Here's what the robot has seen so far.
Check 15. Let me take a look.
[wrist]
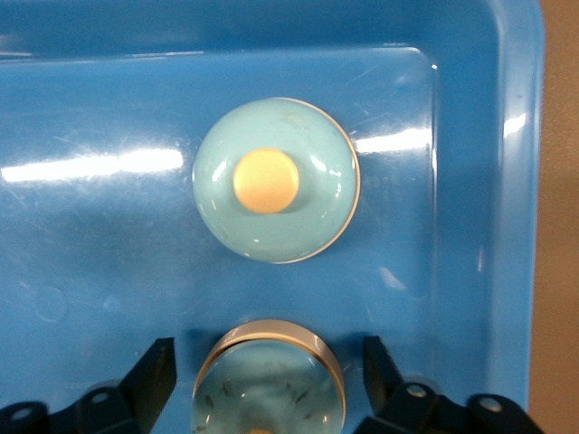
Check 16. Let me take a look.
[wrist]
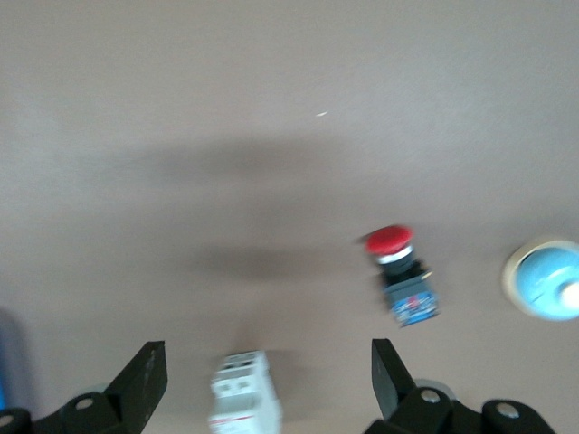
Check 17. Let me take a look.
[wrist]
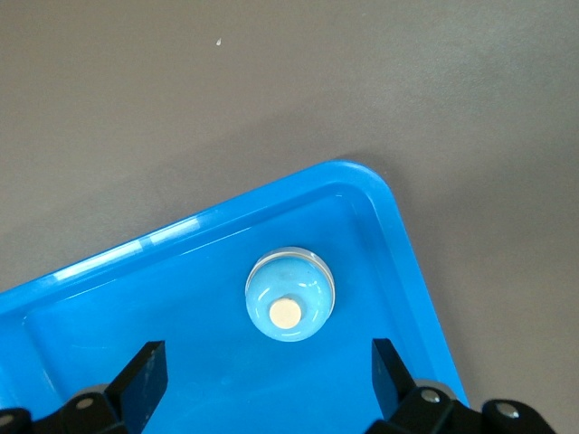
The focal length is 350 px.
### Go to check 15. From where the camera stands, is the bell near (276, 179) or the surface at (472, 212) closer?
The bell near (276, 179)

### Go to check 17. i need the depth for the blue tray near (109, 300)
27.4 centimetres

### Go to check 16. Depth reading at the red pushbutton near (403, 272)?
28.4 centimetres

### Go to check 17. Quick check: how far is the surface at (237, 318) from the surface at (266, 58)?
19.0 centimetres

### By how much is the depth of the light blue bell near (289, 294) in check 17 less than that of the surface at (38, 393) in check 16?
15.5 centimetres

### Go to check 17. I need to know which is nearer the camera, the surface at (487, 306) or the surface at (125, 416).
The surface at (125, 416)

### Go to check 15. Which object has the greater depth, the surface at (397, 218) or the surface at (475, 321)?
The surface at (397, 218)

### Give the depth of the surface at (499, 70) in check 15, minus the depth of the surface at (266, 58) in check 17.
-12.5 centimetres

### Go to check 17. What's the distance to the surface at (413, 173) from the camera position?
24.2 centimetres

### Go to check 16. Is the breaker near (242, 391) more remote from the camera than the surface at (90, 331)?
No

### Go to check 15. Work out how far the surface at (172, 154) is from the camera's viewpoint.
15.0 centimetres

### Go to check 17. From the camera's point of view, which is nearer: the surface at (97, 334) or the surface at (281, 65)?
The surface at (281, 65)

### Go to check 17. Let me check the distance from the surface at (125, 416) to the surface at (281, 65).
21.5 centimetres

